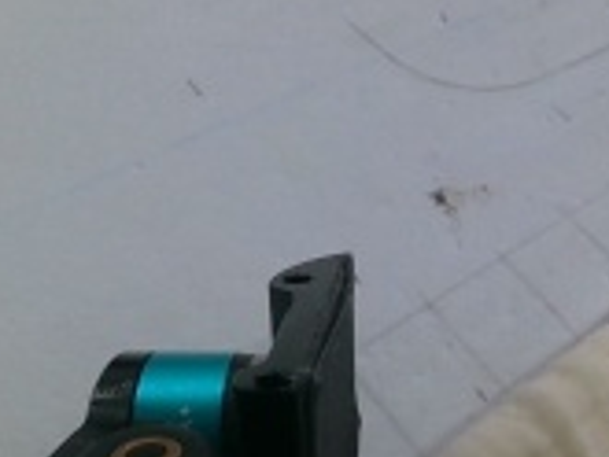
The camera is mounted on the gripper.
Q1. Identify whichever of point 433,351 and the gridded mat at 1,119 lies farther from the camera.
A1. the gridded mat at 1,119

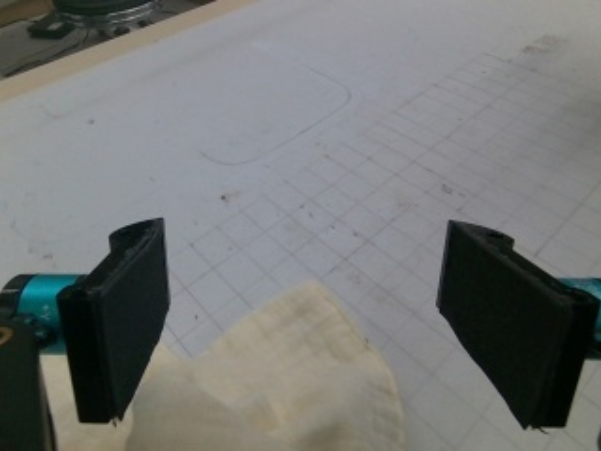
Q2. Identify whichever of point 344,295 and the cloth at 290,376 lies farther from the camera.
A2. point 344,295

